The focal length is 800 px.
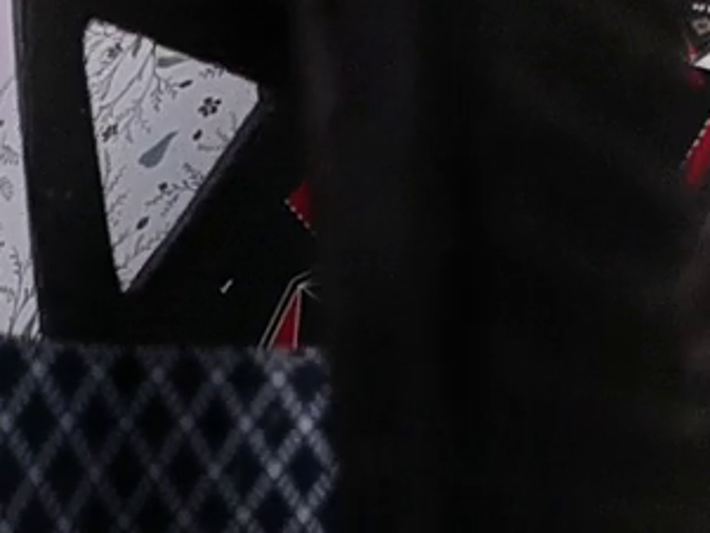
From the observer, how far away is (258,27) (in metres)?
0.129

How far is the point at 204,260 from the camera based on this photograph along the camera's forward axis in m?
0.457

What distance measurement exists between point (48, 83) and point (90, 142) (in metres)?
0.011

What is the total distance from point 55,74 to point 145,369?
7.9 centimetres

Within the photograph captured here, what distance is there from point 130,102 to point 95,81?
56 millimetres

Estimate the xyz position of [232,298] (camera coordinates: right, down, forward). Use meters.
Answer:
(-0.067, 0.017, 0.437)

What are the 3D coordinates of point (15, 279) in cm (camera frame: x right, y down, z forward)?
(-22.8, 0.7, 50.8)

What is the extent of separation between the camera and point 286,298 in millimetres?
425

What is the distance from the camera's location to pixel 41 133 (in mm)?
108

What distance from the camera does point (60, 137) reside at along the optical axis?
109 millimetres

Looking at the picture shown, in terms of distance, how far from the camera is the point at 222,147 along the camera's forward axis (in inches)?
19.65

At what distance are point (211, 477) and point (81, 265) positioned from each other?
73mm

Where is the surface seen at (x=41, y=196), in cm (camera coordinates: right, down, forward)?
(-4.4, -1.0, 10.8)

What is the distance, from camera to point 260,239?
45.1cm

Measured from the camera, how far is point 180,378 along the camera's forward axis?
1.82 inches

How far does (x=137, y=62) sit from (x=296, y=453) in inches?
22.75

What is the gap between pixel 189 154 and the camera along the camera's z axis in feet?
1.665
